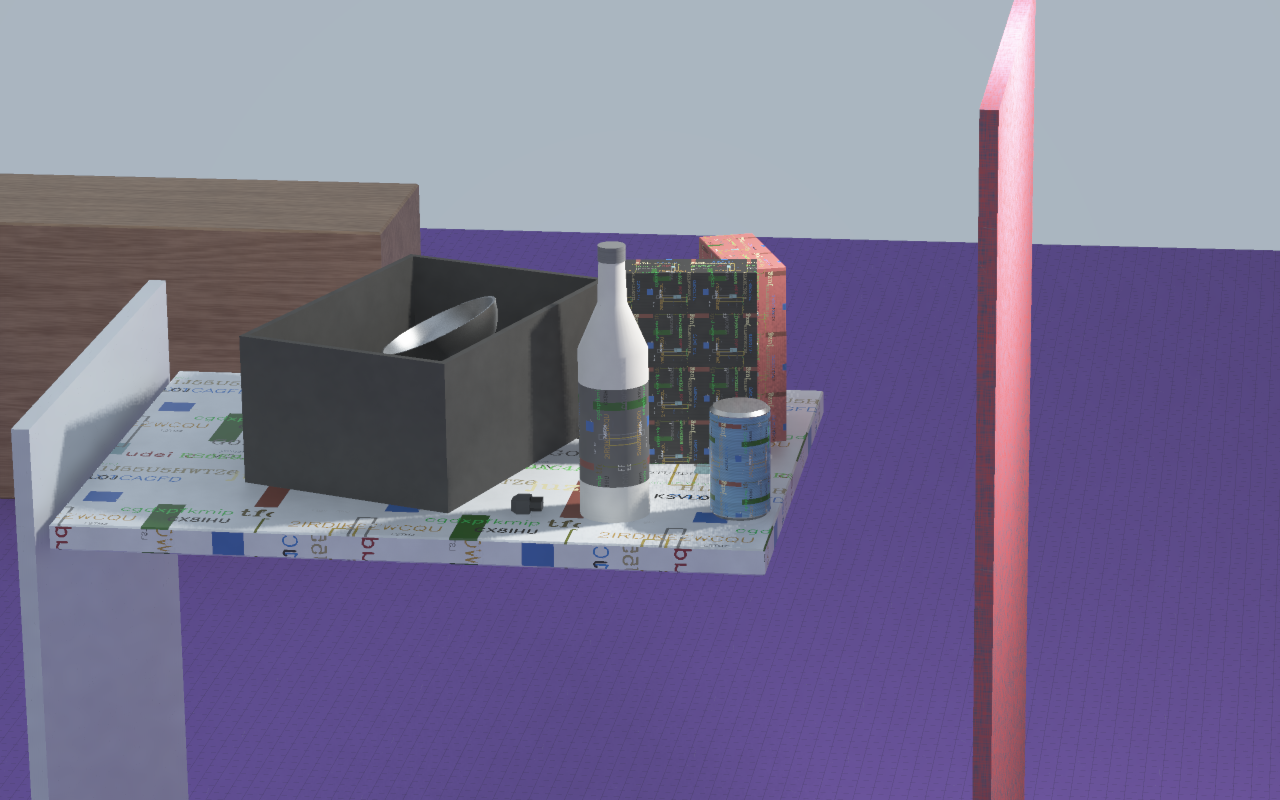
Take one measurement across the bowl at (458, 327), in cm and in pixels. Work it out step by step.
True size ≈ 11.8 cm
Opposite edges: (403, 355), (496, 309)
Apparent size = √((496 − 403)² + (355 − 309)²) = 104 px
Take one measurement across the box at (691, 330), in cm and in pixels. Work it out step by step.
True size ≈ 23.2 cm
Opposite edges: (690, 259), (693, 463)
Apparent size = √((693 − 690)² + (463 − 259)²) = 204 px
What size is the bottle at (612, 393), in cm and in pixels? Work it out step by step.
True size ≈ 30.8 cm
Opposite edges: (611, 241), (614, 522)
Apparent size = √((614 − 611)² + (522 − 241)²) = 281 px
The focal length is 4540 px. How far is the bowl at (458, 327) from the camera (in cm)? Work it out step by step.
Distance = focal length × true size / apparent size = 4540 × 11.8 / 104 = 515.1 cm
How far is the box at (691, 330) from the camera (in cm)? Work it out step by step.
Distance = focal length × true size / apparent size = 4540 × 23.2 / 204 = 516.3 cm
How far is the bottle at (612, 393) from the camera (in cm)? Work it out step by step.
Distance = focal length × true size / apparent size = 4540 × 30.8 / 281 = 497.6 cm
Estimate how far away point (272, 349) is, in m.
4.997
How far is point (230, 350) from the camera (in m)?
7.915
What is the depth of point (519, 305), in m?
5.276
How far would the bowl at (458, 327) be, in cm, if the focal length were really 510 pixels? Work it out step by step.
Distance = focal length × true size / apparent size = 510 × 11.8 / 104 = 57.9 cm
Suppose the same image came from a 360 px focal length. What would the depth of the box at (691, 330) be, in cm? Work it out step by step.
Distance = focal length × true size / apparent size = 360 × 23.2 / 204 = 40.9 cm
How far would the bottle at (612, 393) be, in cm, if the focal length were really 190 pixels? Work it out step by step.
Distance = focal length × true size / apparent size = 190 × 30.8 / 281 = 20.8 cm
